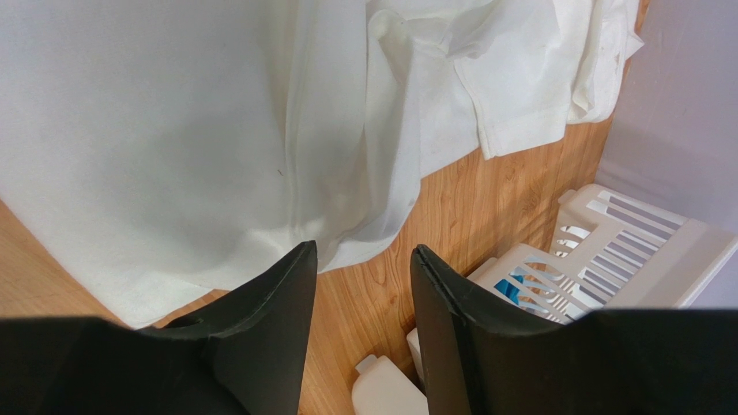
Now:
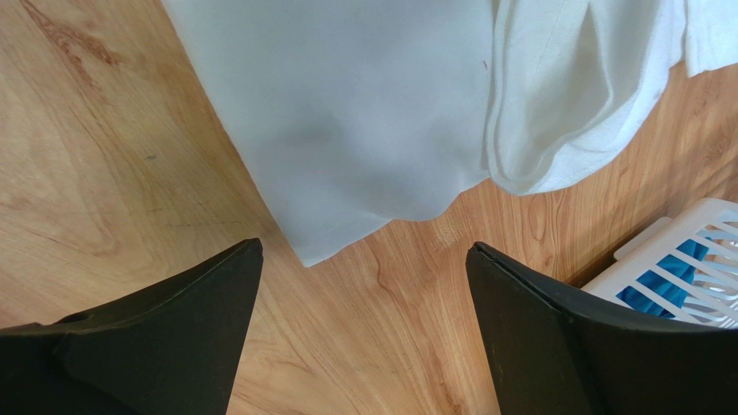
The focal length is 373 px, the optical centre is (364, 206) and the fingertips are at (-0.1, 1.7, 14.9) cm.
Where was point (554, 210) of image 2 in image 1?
[392, 259]
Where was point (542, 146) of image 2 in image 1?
[331, 236]
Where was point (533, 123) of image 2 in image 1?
[325, 216]
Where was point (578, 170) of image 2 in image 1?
[364, 253]
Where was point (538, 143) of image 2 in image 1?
[329, 233]
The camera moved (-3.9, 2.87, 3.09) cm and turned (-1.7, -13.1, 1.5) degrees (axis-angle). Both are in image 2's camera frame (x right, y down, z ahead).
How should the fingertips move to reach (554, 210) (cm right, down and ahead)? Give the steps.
In image 1: (392, 259)
Lens distortion: small
With the camera's turn undone = (392, 259) rotated by (1.7, 13.1, -1.5) degrees = (482, 248)
Parallax in x = 482 - 554 = -72 px
Pixels from centre = 482 - 364 = 118 px
Depth = (focal length · move right - pixels from centre · move ahead) / parallax = (373 · (-3.9) - 118 · 3.09) / (-72) = (-1454.7 - 364.62) / (-72) = -1819.32 / (-72) = 25.3 cm
Right of the camera = (x - centre x) · depth / focal length = (554 - 364) · 25.3 / 373 = 12.9 cm
Down from the camera = (y - centre y) · depth / focal length = (210 - 206) · 25.3 / 373 = 0.3 cm
From the fingertips = (right, down, depth) - fingertips = (12.9, 0.3, 25.3) - (-0.1, 1.7, 14.9) = (13.0, -1.4, 10.4) cm
Between the fingers? no
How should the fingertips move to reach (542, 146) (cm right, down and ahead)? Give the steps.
In image 1: (331, 236)
Lens distortion: small
With the camera's turn undone = (331, 236) rotated by (1.7, 13.1, -1.5) degrees = (417, 225)
Parallax in x = 417 - 542 = -125 px
Pixels from centre = 417 - 364 = 53 px
Depth = (focal length · move right - pixels from centre · move ahead) / parallax = (373 · (-3.9) - 53 · 3.09) / (-125) = (-1454.7 - 163.77) / (-125) = -1618.47 / (-125) = 12.9 cm
Right of the camera = (x - centre x) · depth / focal length = (542 - 364) · 12.9 / 373 = 6.2 cm
Down from the camera = (y - centre y) · depth / focal length = (146 - 206) · 12.9 / 373 = -2.1 cm
From the fingertips = (right, down, depth) - fingertips = (6.2, -2.1, 12.9) - (-0.1, 1.7, 14.9) = (6.3, -3.8, -2.0) cm
Between the fingers? no
